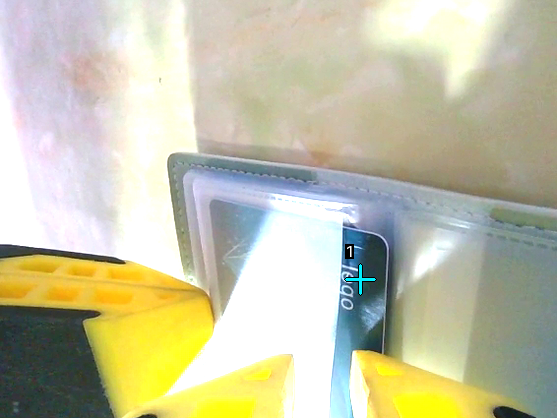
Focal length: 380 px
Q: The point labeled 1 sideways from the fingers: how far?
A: Right 0.3 inches.
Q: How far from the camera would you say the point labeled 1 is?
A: About 3.4 inches.
